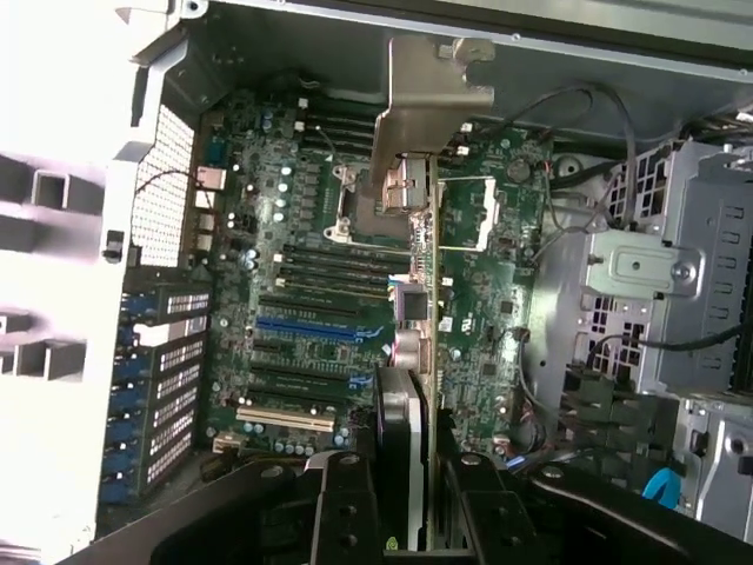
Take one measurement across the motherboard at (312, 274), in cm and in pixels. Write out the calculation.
Physical size ≈ 30.0 cm
Opposite edges: (195, 267), (530, 289)
Size in the image = √((530 − 195)² + (289 − 267)²) = 336 px
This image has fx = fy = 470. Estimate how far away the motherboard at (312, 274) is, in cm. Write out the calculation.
Depth = focal length × physical size / size in the image = 470 × 30.0 / 336 = 42.0 cm
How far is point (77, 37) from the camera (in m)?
0.425
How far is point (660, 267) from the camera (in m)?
0.343
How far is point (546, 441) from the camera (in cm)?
42.0
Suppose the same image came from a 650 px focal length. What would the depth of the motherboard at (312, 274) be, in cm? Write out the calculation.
Depth = focal length × physical size / size in the image = 650 × 30.0 / 336 = 58.0 cm
